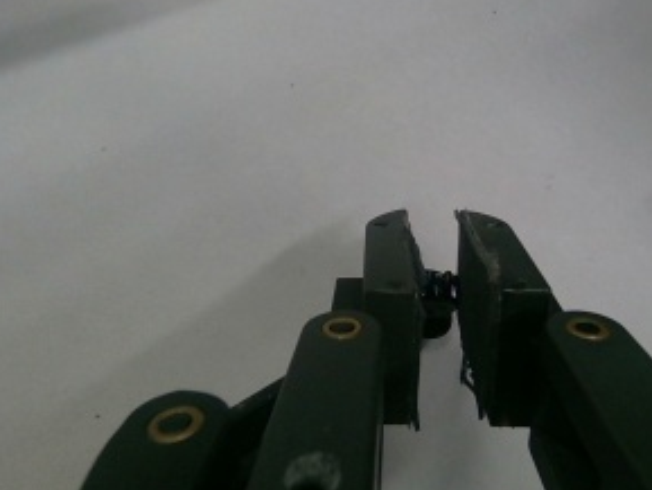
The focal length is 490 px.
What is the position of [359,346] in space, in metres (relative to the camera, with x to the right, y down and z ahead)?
(0.005, 0.014, 0.069)

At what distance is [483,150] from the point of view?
5.76 inches

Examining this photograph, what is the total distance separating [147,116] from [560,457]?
12.1cm

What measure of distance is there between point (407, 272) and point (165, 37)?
0.109 meters

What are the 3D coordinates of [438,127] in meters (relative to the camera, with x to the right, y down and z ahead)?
(0.035, -0.036, 0.148)

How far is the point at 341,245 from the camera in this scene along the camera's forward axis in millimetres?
122

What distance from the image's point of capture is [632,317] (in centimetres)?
12.5

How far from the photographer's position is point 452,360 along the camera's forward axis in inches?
3.73

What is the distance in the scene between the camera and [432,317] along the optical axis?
94 mm

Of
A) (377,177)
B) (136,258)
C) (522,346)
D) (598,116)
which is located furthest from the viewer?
(598,116)

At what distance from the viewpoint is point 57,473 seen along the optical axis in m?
0.091

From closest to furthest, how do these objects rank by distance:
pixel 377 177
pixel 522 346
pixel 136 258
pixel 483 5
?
pixel 522 346
pixel 136 258
pixel 377 177
pixel 483 5

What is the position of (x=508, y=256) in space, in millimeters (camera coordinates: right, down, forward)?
(33, 2, 85)

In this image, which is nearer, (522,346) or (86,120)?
(522,346)

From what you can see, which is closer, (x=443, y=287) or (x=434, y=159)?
(x=443, y=287)

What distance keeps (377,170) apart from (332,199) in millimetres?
17

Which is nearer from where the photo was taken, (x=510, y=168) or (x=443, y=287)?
(x=443, y=287)

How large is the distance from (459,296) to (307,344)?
40mm

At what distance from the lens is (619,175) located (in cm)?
15.1

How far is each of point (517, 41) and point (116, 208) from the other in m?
0.150

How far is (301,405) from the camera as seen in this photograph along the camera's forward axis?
0.059 m

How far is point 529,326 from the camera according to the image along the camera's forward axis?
0.076 metres

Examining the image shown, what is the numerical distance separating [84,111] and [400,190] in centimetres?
8.2
